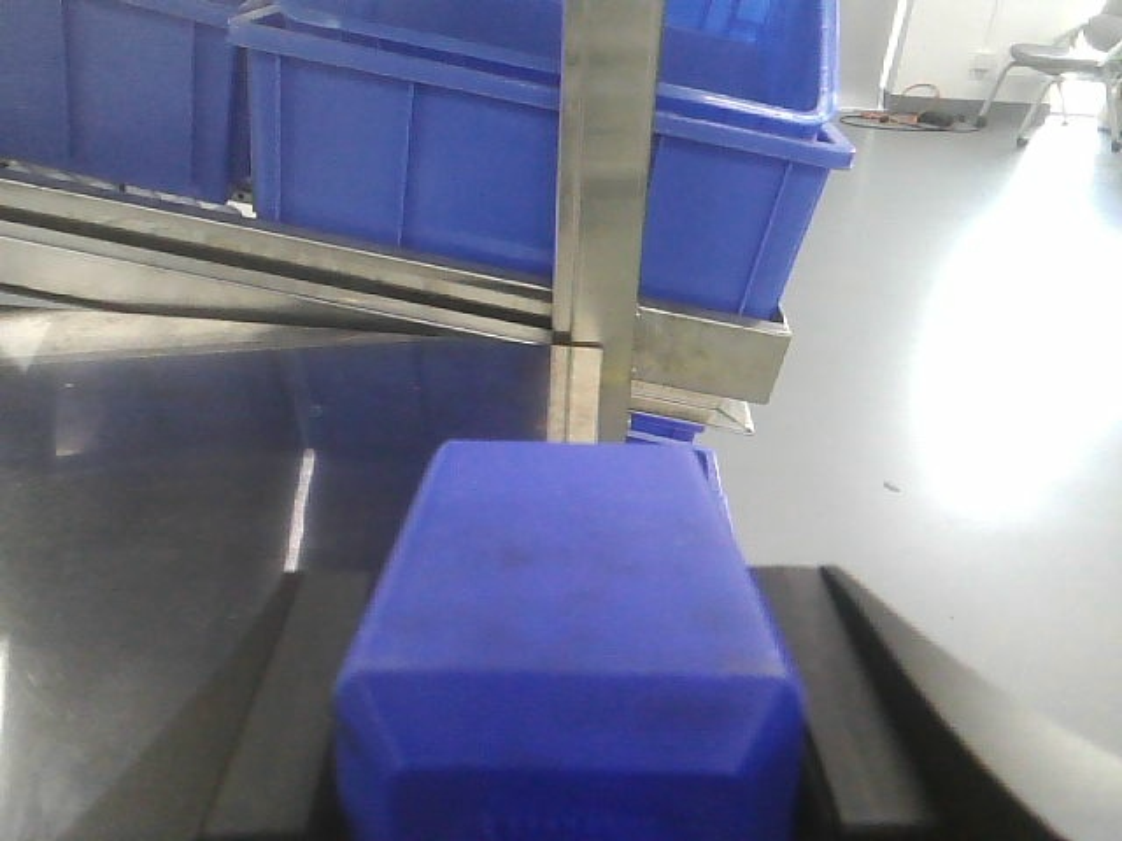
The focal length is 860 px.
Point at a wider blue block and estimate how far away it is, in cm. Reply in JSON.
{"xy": [567, 670], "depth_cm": 7.4}
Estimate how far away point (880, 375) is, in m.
2.161
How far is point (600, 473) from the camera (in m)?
0.110
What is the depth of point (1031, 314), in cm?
250.7
